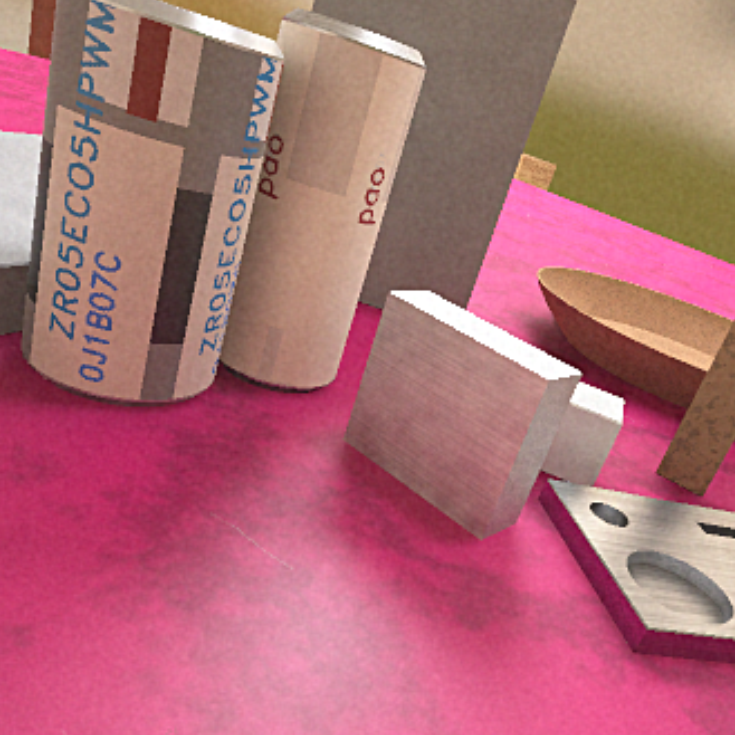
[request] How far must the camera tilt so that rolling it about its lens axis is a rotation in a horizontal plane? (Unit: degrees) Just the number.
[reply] 70
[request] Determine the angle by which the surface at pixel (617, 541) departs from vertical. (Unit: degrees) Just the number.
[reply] 90
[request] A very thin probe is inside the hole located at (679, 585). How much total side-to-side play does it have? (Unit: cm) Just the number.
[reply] 4
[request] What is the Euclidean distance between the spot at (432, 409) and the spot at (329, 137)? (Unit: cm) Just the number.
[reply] 10
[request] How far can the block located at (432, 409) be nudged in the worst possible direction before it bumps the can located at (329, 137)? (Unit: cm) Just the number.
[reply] 3
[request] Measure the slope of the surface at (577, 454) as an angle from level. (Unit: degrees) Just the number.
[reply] 90
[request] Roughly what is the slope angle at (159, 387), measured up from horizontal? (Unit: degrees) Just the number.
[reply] 90
